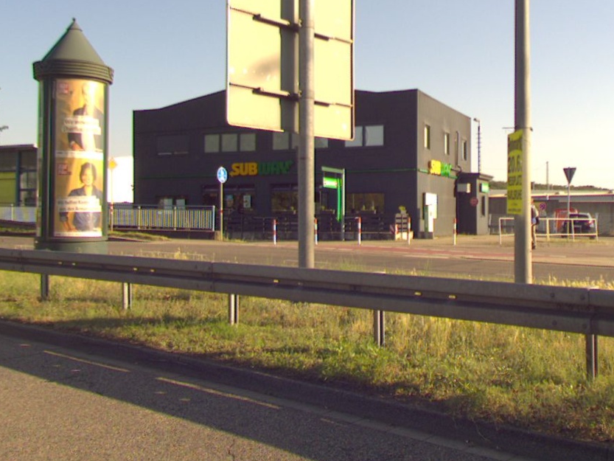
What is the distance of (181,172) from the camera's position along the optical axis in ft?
142

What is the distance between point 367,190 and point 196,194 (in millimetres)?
10742

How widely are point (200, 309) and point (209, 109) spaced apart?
33812mm

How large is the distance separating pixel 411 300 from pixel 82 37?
13.8m

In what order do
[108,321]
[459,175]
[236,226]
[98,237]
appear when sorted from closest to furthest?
1. [108,321]
2. [98,237]
3. [236,226]
4. [459,175]

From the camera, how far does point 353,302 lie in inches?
246

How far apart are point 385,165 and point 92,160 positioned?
72.6 feet

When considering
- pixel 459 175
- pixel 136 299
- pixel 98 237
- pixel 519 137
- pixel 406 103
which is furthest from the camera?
pixel 459 175

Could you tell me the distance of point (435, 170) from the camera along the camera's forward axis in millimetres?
38687

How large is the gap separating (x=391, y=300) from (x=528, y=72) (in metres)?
3.49

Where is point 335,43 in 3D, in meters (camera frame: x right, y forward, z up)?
(0.44, 11.01, 2.74)

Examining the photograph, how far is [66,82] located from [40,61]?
0.74 meters

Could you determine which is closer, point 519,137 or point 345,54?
point 519,137

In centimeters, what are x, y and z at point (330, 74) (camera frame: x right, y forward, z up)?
(36, 1095, 227)

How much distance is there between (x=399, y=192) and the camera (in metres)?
36.7

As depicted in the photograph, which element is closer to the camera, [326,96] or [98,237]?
[326,96]

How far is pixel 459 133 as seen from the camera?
43.6 meters

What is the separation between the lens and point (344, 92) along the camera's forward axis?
36.6 feet

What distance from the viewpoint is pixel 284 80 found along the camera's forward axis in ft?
33.4

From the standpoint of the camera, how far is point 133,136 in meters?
44.5

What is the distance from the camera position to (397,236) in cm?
3412

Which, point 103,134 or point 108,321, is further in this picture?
point 103,134

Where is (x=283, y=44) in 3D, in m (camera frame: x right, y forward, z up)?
(-0.31, 10.20, 2.51)
